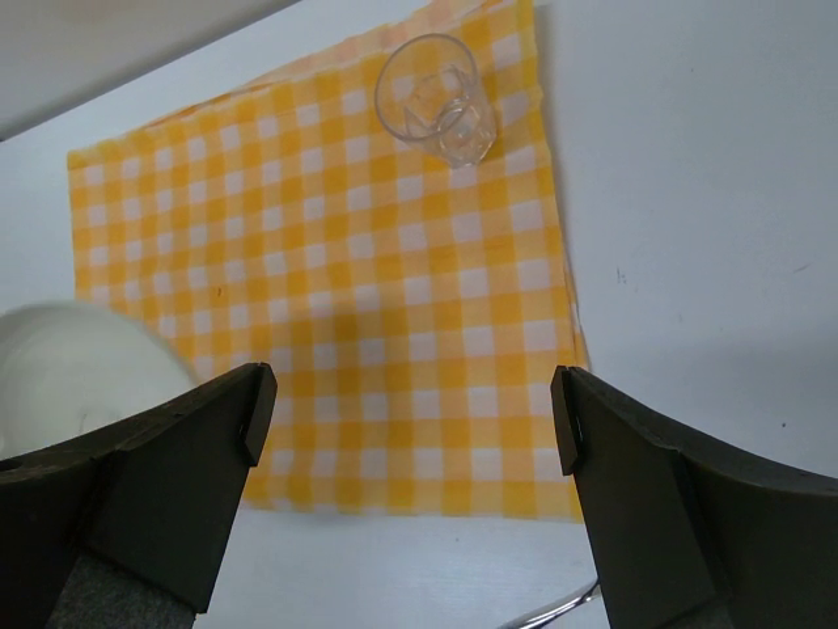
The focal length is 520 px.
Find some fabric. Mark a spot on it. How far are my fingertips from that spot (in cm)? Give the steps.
Where the fingertips would meet: pixel (410, 377), depth ~ 14.9 cm
Fabric: pixel (259, 223), depth ~ 53.6 cm
Ahead = object depth - fingertip depth = 53.6 - 14.9 = 38.7 cm
Right of the fingertips ~ -17.3 cm
Down from the fingertips ~ -11.0 cm
Straight-line distance = sqrt(ahead**2 + right**2 + down**2) = sqrt(38.7**2 + (-17.3)**2 + (-11.0)**2) = 43.8 cm
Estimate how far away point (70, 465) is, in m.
0.07
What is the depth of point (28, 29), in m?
0.54
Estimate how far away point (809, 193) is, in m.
0.36
